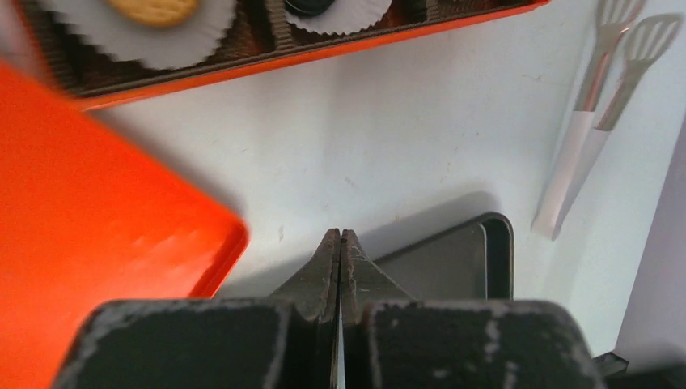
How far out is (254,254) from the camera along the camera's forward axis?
251 millimetres

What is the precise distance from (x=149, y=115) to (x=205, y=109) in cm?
3.1

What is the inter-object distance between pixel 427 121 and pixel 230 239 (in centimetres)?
18.5

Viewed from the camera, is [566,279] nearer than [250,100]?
No

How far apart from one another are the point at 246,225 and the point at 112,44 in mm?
126

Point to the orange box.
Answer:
[323,54]

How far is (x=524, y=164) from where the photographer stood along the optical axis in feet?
1.22

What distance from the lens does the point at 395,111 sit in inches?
11.01

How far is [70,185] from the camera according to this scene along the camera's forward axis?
0.19 meters

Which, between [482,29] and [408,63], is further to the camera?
[482,29]

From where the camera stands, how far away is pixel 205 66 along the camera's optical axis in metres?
0.19

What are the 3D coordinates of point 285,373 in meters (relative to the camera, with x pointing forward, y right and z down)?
(0.035, -0.006, 0.018)

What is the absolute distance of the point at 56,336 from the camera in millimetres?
203

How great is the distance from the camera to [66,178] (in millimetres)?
188

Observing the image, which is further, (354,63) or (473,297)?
(473,297)

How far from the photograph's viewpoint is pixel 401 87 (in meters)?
0.28

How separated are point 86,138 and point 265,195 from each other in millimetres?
107

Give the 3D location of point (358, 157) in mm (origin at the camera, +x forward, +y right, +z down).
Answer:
(274, 11, -30)
